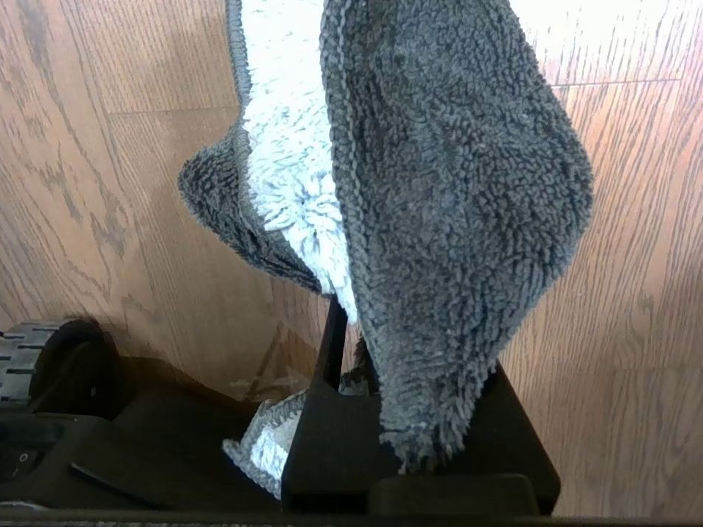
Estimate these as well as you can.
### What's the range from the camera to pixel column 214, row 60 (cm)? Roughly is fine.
approximately 41 cm

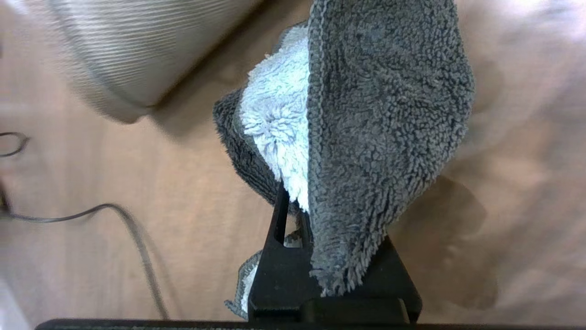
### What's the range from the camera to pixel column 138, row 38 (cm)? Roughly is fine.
approximately 18 cm

